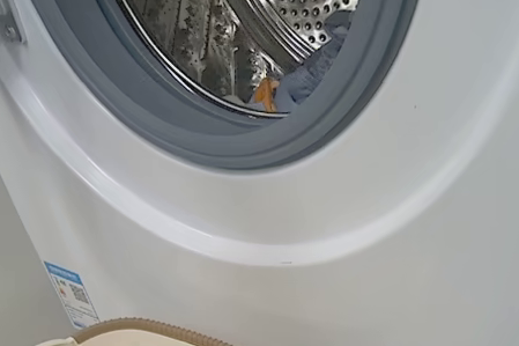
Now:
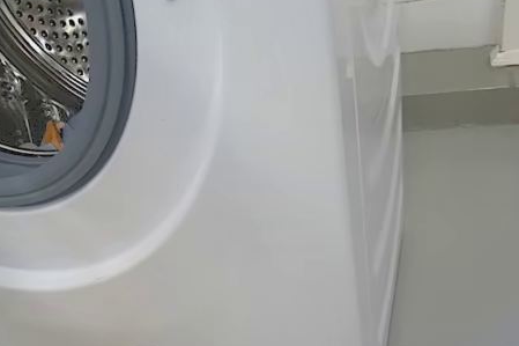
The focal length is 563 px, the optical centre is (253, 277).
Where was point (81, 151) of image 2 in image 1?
[312, 119]
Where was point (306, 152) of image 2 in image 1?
out of view
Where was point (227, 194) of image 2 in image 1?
[474, 207]
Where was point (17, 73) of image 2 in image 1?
[234, 18]
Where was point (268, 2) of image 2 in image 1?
out of view
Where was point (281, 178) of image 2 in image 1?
out of view
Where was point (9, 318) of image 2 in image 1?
[178, 276]
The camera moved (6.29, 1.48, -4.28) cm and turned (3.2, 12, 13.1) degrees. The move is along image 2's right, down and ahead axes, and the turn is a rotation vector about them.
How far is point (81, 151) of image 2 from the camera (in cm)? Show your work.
In image 1: (312, 119)
Lens distortion: small
Without the rotation = (312, 119) rotated by (-3.2, -12, -13.1) degrees = (161, 156)
Disparity in x = 161 - 81 = 80 px
Pixels from centre = 161 - 253 = -92 px
Depth = (focal length * move right - pixels from centre * move ahead) / disparity = (563 * 6.29 - (-92) * (-4.28)) / 80 = (3541.27 - 393.76) / 80 = 3147.51 / 80 = 39.3 cm
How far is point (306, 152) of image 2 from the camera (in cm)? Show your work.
In image 1: out of view, so can't triangulate
Estimated depth ≈ 33.7 cm
